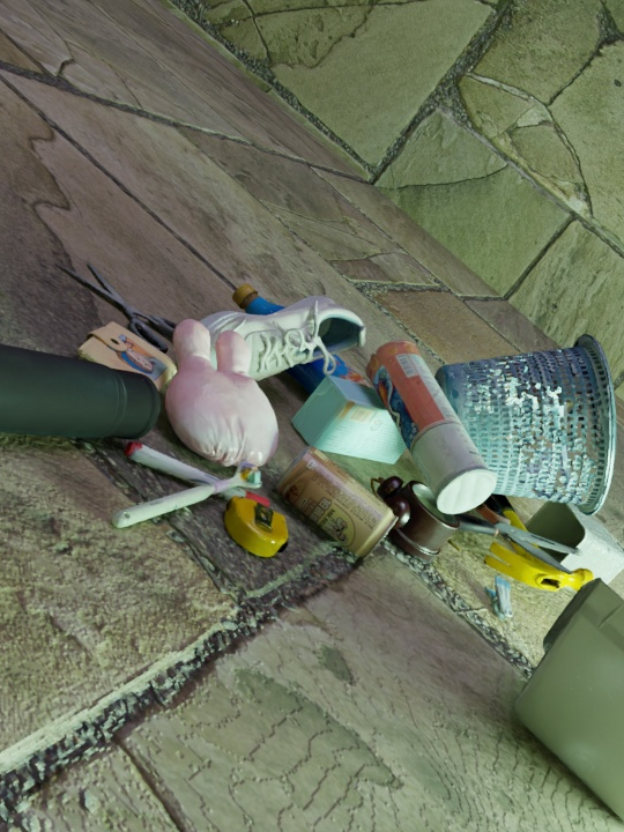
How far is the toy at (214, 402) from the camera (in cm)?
104.2
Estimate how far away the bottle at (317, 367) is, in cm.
133.6
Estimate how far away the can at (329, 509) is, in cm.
105.3
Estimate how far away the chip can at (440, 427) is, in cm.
120.1
